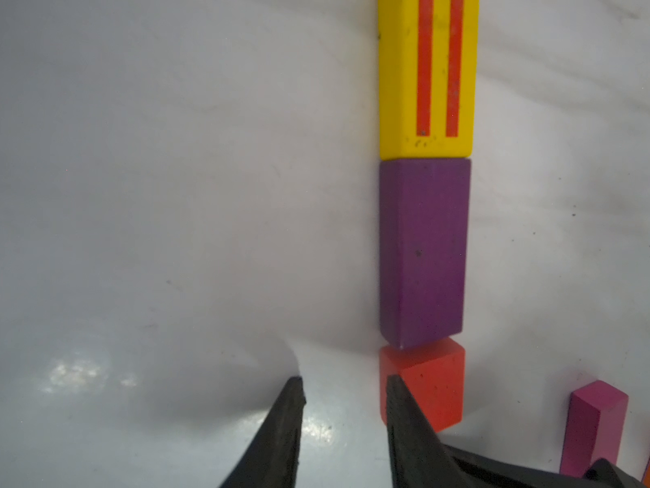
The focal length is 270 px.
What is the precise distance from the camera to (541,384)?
0.142m

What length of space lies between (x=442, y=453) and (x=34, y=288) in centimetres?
10.4

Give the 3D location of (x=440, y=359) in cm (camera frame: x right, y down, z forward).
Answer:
(4.1, 3.8, 9.4)

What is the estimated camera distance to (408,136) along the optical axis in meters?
0.078

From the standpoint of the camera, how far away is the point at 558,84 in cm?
10.7

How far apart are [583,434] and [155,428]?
0.216 meters

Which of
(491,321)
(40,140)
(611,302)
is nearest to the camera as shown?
(40,140)

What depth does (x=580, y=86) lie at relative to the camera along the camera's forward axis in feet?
0.365

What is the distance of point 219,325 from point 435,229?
74mm

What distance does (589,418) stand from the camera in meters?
0.145

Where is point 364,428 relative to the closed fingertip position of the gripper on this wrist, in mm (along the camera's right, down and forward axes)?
(9, 21, 15)

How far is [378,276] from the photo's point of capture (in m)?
0.099

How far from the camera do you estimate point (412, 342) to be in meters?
0.092

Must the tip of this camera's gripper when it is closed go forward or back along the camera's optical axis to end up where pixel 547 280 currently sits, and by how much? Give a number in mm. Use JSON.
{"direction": "forward", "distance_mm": 31}

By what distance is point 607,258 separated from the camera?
5.51 inches

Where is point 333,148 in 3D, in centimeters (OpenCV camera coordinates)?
(0.3, -2.9, 8.6)

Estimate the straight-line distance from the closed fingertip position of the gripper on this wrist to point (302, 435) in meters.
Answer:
0.024

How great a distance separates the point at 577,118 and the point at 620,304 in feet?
0.378

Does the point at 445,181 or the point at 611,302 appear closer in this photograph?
the point at 445,181

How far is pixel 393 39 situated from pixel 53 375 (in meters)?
0.125

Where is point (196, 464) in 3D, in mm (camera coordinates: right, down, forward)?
(-41, 66, 93)

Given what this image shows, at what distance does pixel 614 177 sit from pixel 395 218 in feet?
0.453

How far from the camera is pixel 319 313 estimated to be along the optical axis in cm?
9.6

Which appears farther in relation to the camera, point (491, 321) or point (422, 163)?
point (491, 321)

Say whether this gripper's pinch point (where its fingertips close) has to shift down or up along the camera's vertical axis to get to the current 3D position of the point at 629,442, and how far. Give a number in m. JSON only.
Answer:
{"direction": "down", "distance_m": 0.090}

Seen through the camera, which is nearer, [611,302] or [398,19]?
[398,19]

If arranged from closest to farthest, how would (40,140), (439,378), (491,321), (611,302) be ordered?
1. (40,140)
2. (439,378)
3. (491,321)
4. (611,302)
